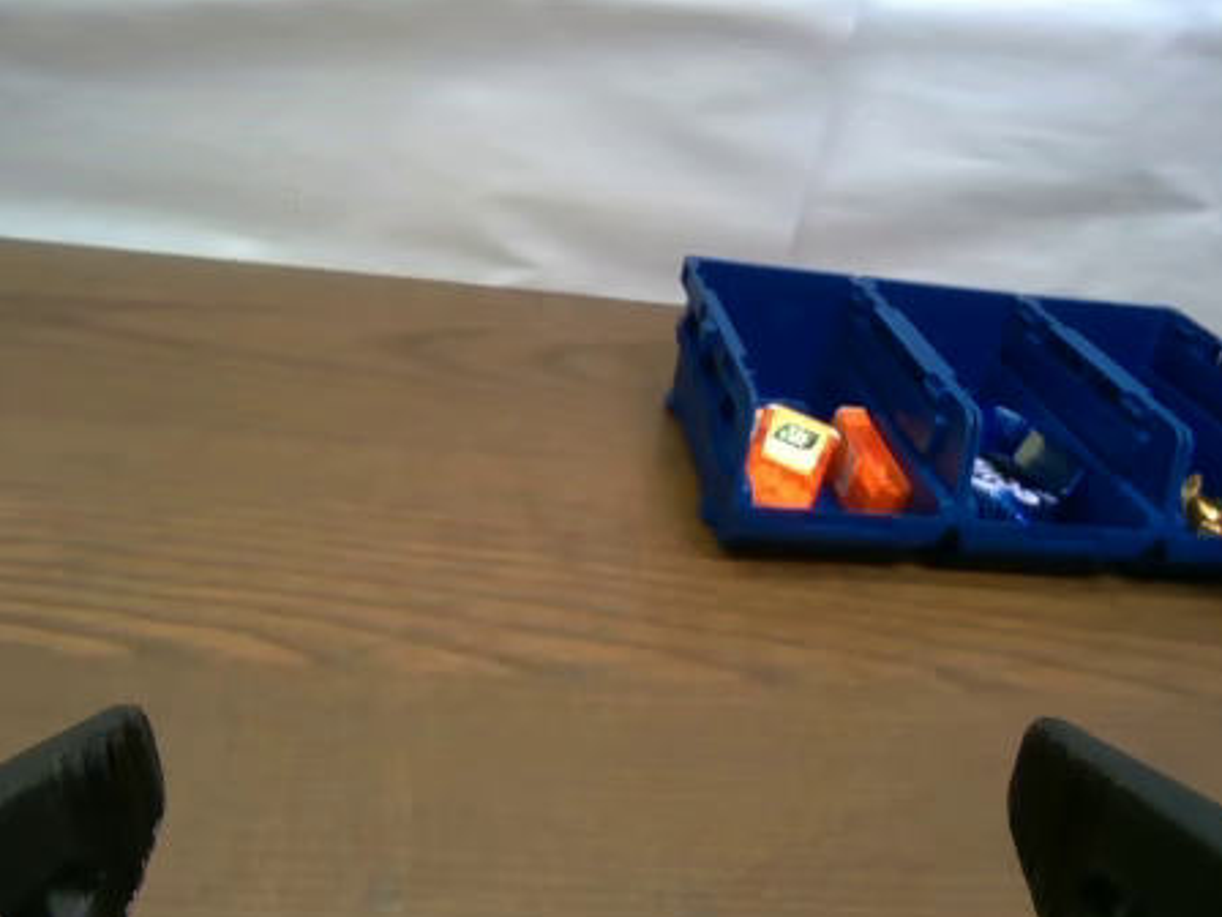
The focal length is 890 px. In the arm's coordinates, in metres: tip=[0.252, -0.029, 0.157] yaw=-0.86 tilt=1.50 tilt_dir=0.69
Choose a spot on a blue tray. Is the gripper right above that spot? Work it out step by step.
Blue tray: pixel (1141, 391)
Where the gripper would land: below the picture
Gap right in the picture ≈ 0.258 m
Gap up in the picture ≈ 0.307 m
Picture right, in the arm's axes = (cos(yaw), sin(yaw)) = (cos(-0.86), sin(-0.86)) = (0.652, -0.758)
Picture up, in the arm's axes = (-sin(yaw), cos(yaw)) = (0.758, 0.652)
Move = gap right · picture right + gap up · picture up = 0.258 · (0.652, -0.758) + 0.307 · (0.758, 0.652) = (0.401, 0.005) m
Goal = tip + move = (0.252, -0.029) + (0.401, 0.005) = (0.653, -0.024) m
Distance to move = √(0.401² + 0.005²) = 0.401 m
Lined up (within 0.02 m)? 0.401 ≥ 0.02, so no
